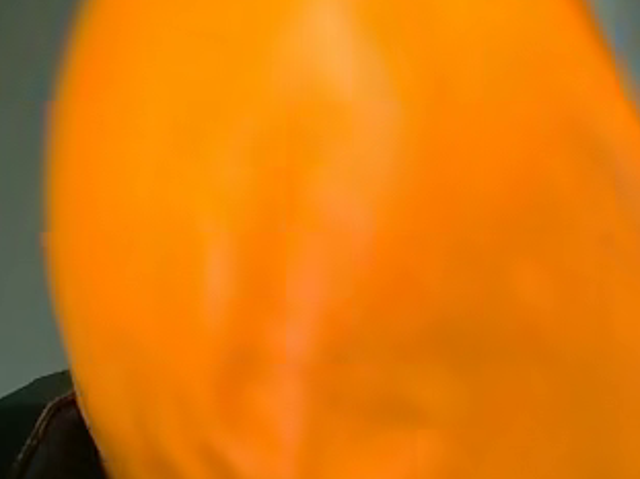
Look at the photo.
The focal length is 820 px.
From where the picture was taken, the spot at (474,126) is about 6 cm away.
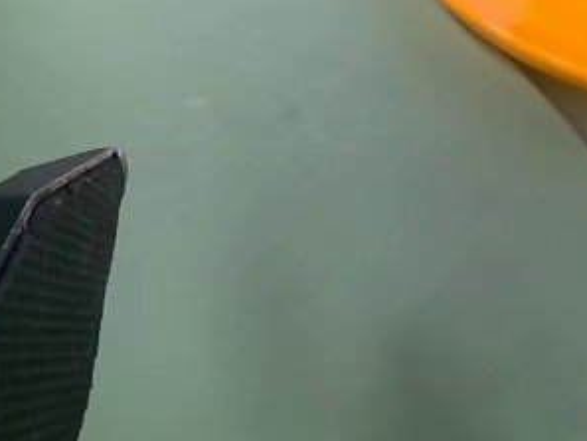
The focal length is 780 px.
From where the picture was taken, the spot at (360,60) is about 24 cm away.
